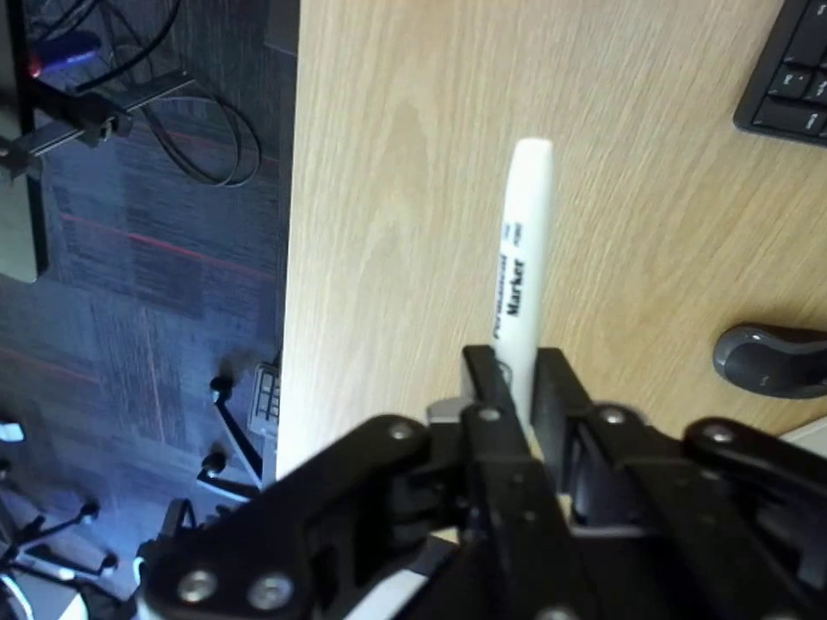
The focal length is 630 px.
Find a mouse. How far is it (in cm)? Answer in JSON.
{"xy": [785, 362], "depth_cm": 48.4}
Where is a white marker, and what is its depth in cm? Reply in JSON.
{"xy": [525, 229], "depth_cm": 15.3}
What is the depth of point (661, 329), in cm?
53.3
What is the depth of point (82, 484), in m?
2.53
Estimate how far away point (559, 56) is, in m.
0.42
